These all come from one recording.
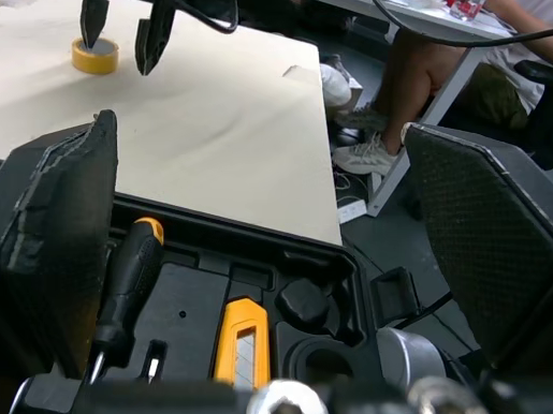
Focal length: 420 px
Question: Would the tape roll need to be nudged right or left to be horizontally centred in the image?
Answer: right

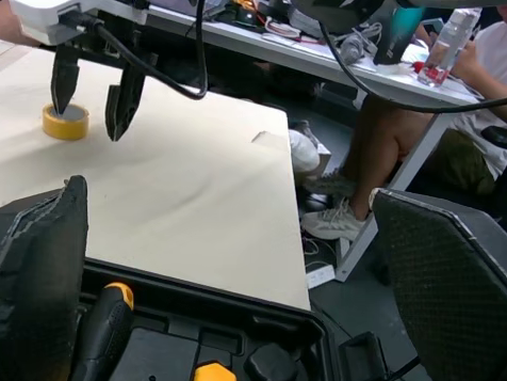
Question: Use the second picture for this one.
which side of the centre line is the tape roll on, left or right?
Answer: left

